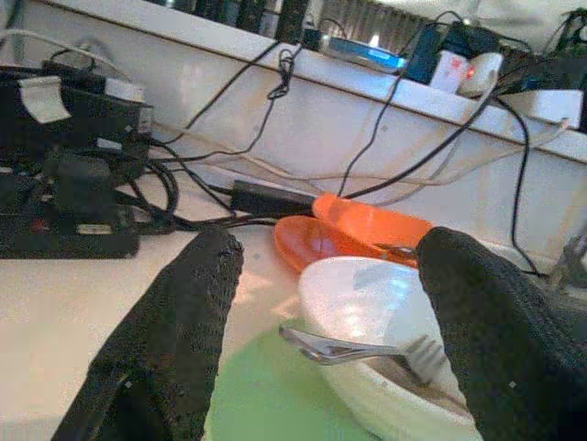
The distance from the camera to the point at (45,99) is 41.4 cm.
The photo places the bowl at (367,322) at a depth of 26.2 cm.
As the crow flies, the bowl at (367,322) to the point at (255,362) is 8.5 cm.
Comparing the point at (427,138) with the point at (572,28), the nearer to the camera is the point at (427,138).
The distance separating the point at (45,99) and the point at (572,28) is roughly 92.1 cm.
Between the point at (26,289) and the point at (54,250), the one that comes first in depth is the point at (26,289).
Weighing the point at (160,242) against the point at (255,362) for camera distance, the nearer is the point at (255,362).
